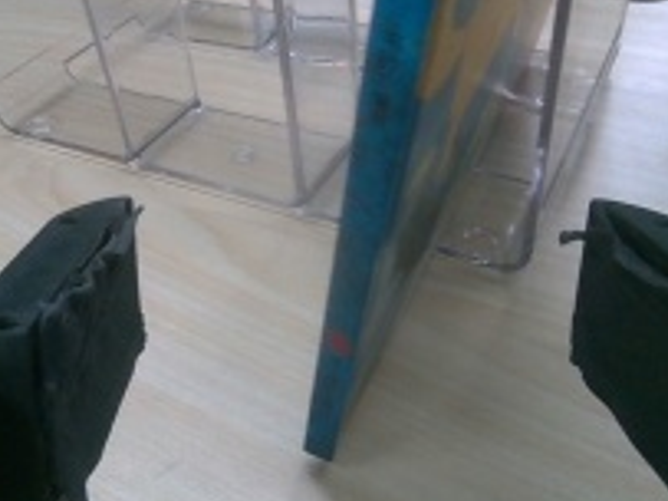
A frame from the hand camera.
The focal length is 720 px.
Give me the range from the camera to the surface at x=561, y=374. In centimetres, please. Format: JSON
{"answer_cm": 20.4}
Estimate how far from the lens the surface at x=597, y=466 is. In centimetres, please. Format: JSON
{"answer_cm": 18.4}
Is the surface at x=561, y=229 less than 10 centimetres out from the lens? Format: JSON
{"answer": false}
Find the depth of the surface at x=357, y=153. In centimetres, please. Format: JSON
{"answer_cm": 11.0}
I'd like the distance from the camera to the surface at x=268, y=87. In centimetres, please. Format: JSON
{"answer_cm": 32.5}
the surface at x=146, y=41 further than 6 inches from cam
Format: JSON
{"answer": true}
